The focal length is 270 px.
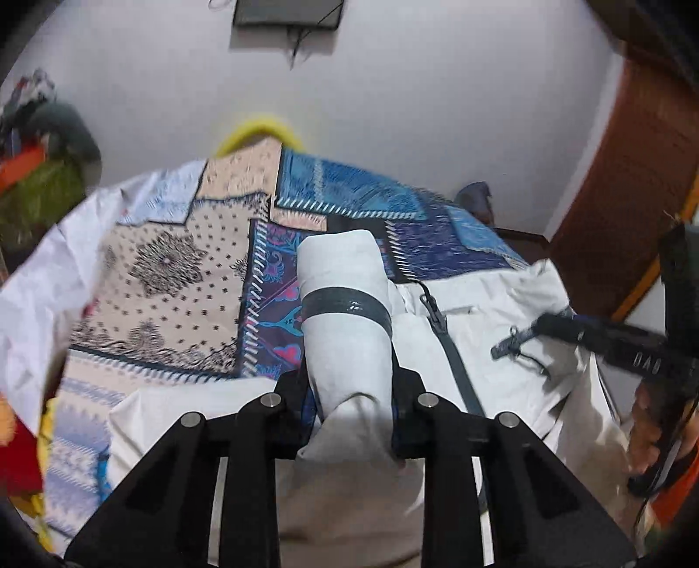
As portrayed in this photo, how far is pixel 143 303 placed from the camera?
0.241 meters

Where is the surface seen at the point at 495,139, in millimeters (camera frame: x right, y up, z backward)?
(780, 764, -1136)

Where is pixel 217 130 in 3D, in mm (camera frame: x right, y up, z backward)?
(-556, 635, -897)

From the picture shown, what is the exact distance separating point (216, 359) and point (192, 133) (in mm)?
1089

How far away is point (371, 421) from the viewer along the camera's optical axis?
76 mm

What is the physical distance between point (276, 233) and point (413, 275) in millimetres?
188

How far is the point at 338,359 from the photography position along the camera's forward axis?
0.090 metres

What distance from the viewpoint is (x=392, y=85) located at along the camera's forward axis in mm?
903

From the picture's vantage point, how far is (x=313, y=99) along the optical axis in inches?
35.55

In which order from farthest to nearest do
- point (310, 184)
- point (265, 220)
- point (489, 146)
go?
point (489, 146)
point (310, 184)
point (265, 220)

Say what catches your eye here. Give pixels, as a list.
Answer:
- white jacket (502,349)

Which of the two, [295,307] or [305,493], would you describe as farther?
[295,307]

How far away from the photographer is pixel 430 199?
1.536 feet

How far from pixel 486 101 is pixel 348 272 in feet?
4.608

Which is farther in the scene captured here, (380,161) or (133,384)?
(380,161)

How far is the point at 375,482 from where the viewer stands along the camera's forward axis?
7.2 cm

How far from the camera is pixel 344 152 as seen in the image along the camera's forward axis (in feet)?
3.635

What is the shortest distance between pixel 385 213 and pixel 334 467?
1.309ft
